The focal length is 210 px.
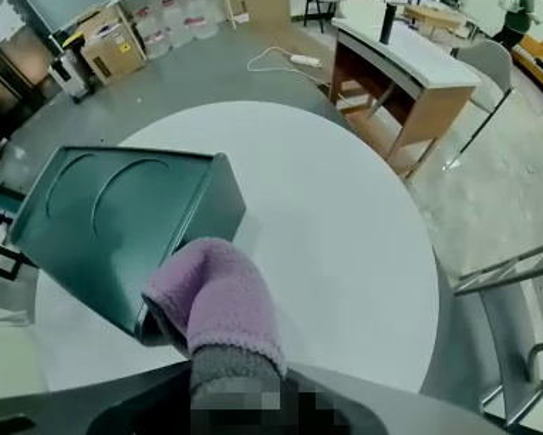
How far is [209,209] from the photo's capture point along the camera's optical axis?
14.4cm

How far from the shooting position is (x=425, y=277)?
0.170 meters

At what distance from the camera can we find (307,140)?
24.7 cm

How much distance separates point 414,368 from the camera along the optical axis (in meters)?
0.134

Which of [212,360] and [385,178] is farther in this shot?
[385,178]

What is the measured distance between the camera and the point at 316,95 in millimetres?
1298

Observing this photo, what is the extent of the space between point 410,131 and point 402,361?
984mm

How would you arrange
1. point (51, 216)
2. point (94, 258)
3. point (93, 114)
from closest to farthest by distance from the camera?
point (94, 258) → point (51, 216) → point (93, 114)

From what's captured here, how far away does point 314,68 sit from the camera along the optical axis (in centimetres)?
154.8

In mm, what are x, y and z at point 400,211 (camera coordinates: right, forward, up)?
(127, 201, 10)

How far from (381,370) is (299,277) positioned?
0.104m

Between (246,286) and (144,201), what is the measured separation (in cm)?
10.5

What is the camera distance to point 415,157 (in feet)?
4.094

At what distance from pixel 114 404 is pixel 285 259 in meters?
0.159

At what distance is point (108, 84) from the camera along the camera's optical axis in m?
1.695

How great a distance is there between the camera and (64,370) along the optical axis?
0.133 metres

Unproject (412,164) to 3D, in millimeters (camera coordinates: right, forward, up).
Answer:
(857, 1211, 345)

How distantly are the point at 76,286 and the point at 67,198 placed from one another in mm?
102

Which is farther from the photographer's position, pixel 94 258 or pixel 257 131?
pixel 257 131

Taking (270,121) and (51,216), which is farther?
(270,121)

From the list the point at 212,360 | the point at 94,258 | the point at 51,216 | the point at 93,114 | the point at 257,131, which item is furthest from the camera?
the point at 93,114

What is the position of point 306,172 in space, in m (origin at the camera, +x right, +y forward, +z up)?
(0.037, 0.226, 0.047)

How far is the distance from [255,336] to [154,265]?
0.080m
